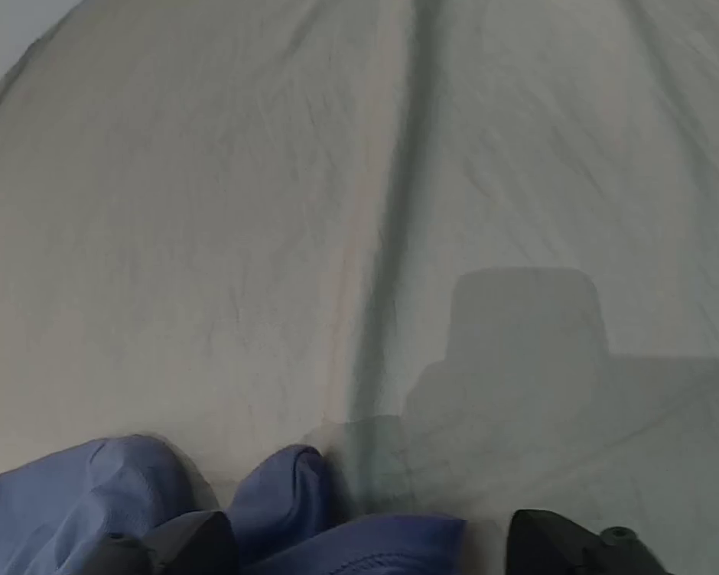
Along the camera's viewing axis, the point at (24, 378) is 23.0 cm out.
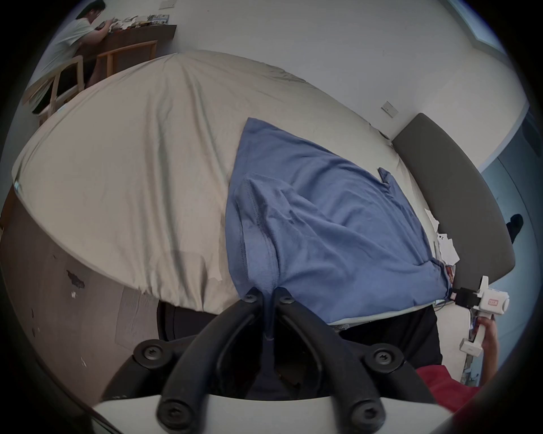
Along the camera's viewing axis, the point at (192, 172) is 20.0 cm out.
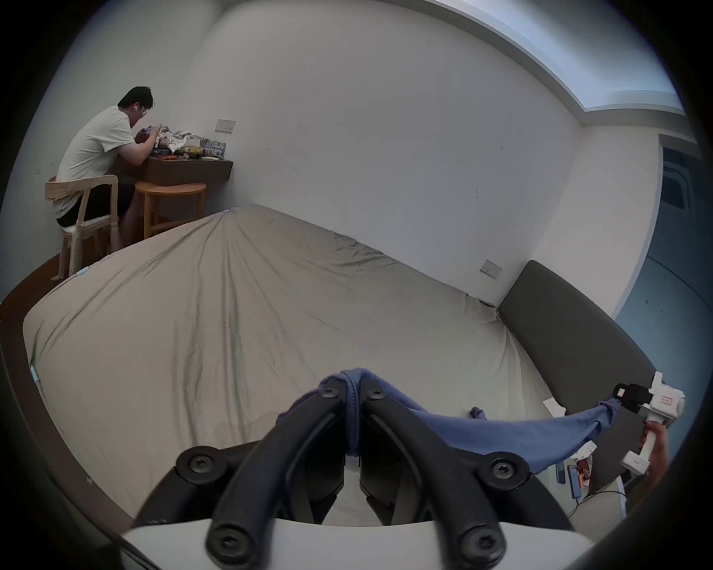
Along the camera's viewing axis, the point at (261, 364) is 40.1 cm out.
